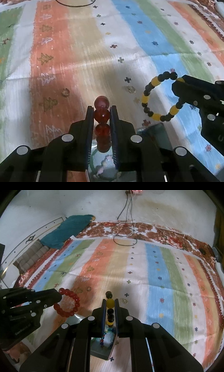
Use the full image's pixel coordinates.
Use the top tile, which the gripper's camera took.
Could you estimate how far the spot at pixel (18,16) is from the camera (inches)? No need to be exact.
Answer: 16
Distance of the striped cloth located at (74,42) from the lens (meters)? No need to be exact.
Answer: 0.39
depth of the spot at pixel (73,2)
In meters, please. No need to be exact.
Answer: 0.49
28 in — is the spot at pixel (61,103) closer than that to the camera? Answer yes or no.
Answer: yes
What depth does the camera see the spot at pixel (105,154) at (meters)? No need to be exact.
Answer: 0.25
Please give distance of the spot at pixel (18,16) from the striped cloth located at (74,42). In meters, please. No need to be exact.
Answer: 0.28
